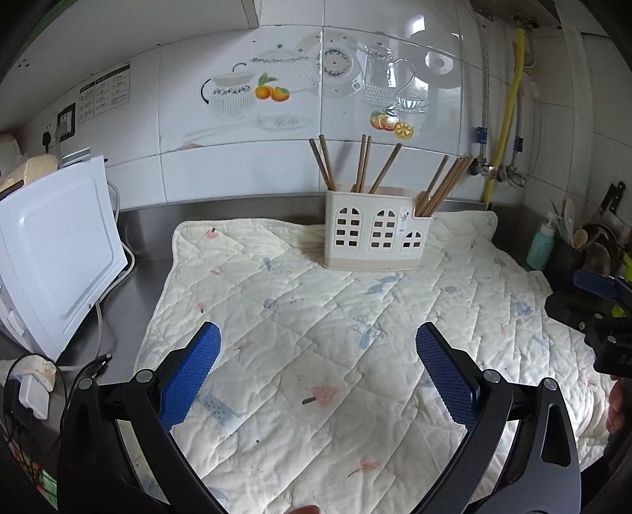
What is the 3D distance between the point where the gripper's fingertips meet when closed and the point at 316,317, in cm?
20.3

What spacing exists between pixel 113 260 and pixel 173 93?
1.147 ft

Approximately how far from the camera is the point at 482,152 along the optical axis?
0.443 m

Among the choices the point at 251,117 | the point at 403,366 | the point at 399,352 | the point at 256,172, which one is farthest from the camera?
the point at 256,172

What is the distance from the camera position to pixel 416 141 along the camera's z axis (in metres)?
0.453

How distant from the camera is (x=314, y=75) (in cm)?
36.6

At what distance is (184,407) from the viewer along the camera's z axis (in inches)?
2.63

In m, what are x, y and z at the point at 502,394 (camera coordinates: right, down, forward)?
(0.060, 0.045, 0.052)

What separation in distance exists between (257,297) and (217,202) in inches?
8.49

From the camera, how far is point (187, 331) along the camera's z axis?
0.283 metres

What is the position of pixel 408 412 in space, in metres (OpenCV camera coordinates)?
(0.091, 0.159, 0.198)

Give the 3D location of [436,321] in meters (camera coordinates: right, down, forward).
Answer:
(0.173, 0.097, 0.318)

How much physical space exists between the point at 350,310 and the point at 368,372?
0.353 feet

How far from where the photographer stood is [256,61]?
0.336 meters

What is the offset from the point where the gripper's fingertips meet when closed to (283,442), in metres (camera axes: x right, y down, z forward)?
(-0.032, 0.134, 0.041)

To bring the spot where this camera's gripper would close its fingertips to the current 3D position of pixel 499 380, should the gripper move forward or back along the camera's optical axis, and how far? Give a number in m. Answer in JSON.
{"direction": "back", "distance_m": 0.072}

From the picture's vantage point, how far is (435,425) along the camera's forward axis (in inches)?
7.09

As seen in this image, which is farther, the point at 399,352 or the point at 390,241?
the point at 390,241

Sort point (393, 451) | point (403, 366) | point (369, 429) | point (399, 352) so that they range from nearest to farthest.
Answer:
point (393, 451)
point (369, 429)
point (403, 366)
point (399, 352)

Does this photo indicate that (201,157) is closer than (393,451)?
No

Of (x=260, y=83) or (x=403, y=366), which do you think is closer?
(x=403, y=366)

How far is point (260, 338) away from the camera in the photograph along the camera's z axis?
0.288m

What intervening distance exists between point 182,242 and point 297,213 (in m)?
0.245

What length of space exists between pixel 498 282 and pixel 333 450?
0.442 m

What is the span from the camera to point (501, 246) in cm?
56.8

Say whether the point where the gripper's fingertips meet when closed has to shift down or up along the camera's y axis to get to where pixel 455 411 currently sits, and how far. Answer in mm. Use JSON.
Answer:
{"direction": "down", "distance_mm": 22}

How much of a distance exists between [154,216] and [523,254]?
0.967m
